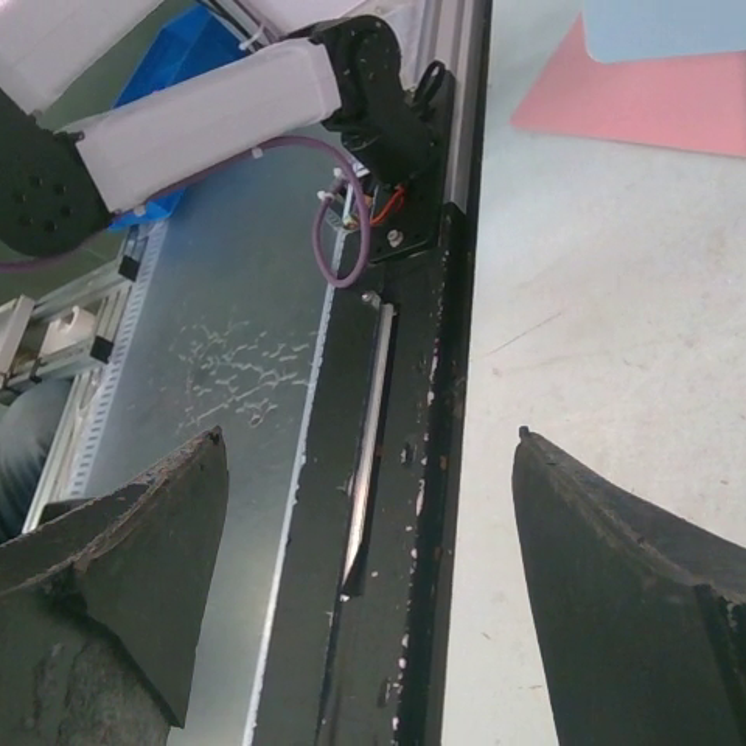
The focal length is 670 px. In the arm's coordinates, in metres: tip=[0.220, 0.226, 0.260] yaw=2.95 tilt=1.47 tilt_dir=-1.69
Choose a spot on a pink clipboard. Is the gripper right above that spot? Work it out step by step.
Pink clipboard: at (720, 104)
Going straight down, the gripper lands at: (688, 628)
Error right in the image ~ 0.097 m
Error up in the image ~ 0.309 m
Image right, in the arm's axes = (cos(yaw), sin(yaw)) = (cos(2.95), sin(2.95)) = (-0.982, 0.190)
Image up, in the arm's axes = (-sin(yaw), cos(yaw)) = (-0.190, -0.982)
Move = error right * image right + error up * image up = 0.097 * (-0.982, 0.190) + 0.309 * (-0.190, -0.982) = (-0.154, -0.285) m
Goal = tip + move = (0.220, 0.226) + (-0.154, -0.285) = (0.066, -0.059) m
Distance to move = sqrt((-0.154)**2 + (-0.285)**2) = 0.324 m
Lined up (within 0.02 m)? 0.324 >= 0.02, so no
